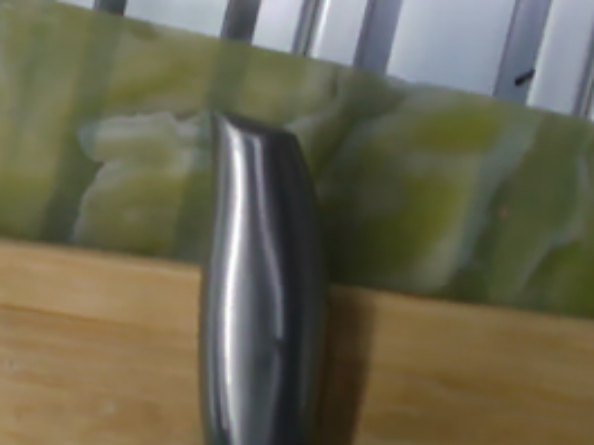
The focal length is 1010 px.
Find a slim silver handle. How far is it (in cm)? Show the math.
Pixel: (264, 275)
Opposite edges: (201, 312), (325, 312)
Size in pixels = 325 − 201 = 124 px
Real size ≈ 2.6 cm
Distance = focal length × real size ÷ size in pixels = 1010 × 2.6 ÷ 124 = 21.2 cm
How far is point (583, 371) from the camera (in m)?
0.260
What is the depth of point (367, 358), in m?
0.269
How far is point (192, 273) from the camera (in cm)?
28.0
